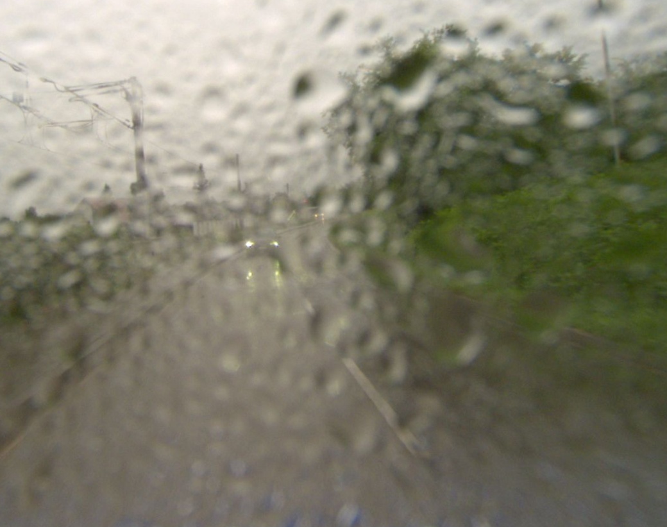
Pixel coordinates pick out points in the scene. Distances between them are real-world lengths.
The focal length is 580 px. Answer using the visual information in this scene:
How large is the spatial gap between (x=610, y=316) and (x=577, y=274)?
1.04m

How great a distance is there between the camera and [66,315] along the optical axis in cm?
1022

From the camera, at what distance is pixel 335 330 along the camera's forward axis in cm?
963

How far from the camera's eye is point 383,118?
2421cm

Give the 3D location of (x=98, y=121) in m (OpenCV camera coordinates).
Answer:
(-8.50, -5.10, 19.62)

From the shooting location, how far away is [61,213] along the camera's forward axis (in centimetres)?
7261

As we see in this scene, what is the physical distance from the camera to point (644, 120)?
62.9ft

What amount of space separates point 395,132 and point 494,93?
171 inches

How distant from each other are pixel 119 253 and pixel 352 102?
604 inches

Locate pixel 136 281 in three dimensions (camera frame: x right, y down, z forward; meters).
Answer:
(-5.47, 0.49, 15.30)

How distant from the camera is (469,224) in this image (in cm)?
1620

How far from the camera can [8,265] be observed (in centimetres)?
824

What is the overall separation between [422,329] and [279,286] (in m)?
7.57

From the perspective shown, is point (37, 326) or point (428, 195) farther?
point (428, 195)

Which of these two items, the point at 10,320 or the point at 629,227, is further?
the point at 629,227

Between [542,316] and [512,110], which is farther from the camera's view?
[512,110]

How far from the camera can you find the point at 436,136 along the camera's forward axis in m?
22.4

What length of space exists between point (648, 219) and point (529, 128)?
719 inches

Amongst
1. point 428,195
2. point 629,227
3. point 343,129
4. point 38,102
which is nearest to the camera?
point 629,227

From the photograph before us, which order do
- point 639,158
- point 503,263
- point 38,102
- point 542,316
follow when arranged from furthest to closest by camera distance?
point 639,158 → point 38,102 → point 503,263 → point 542,316

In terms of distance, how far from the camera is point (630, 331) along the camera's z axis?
26.0 ft

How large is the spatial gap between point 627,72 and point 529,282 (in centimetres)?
1290

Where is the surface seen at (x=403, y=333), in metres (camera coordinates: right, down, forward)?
(0.97, 1.07, 9.39)
